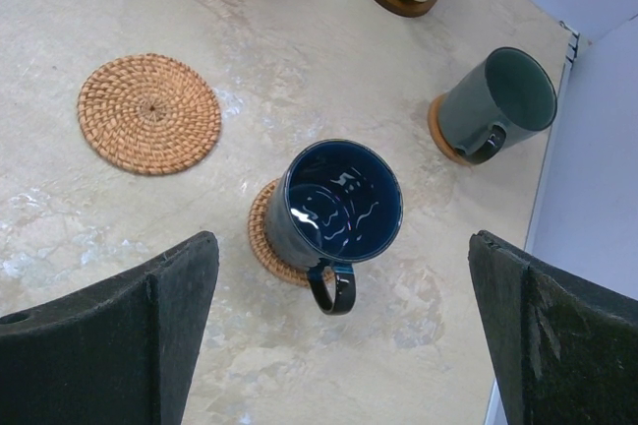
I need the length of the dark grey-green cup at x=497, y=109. About 11.5 cm.
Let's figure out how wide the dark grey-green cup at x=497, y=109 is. About 8.1 cm.
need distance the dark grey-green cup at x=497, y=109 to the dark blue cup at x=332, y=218 About 17.7 cm.
